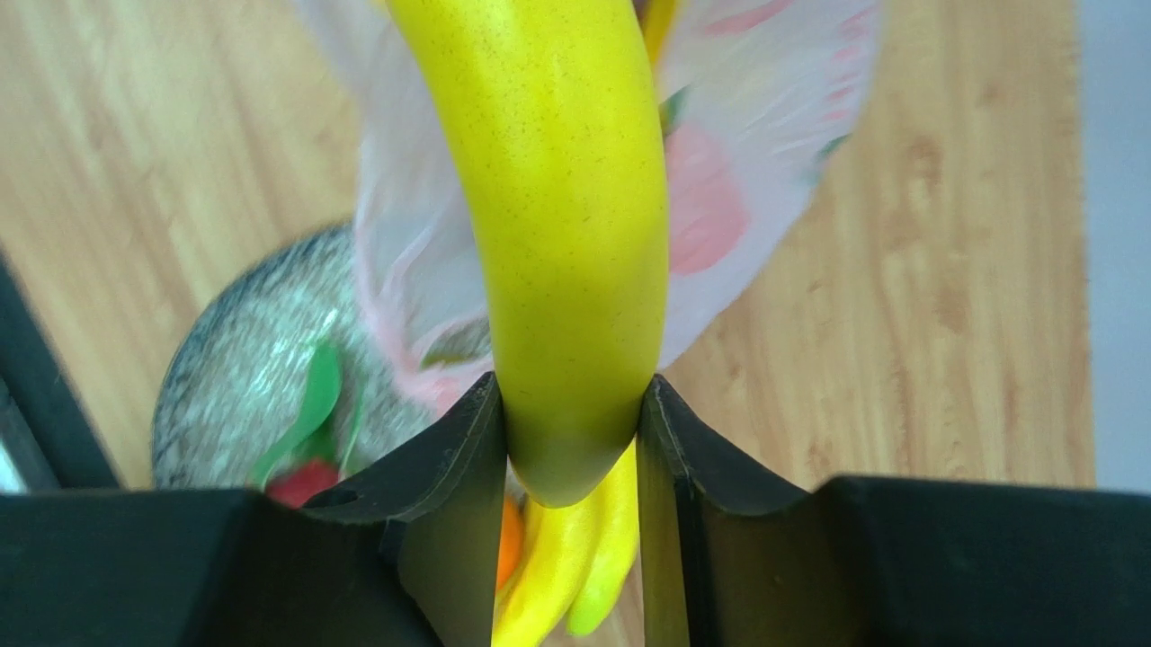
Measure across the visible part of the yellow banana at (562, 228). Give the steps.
Actual size ~ 3.5 cm
Endpoints: (480, 251), (666, 200)
Size in the image = sqrt((666 - 480)**2 + (251 - 200)**2) = 193 px
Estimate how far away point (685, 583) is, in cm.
7.0
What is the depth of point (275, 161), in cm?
30.5
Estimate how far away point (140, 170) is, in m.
0.290
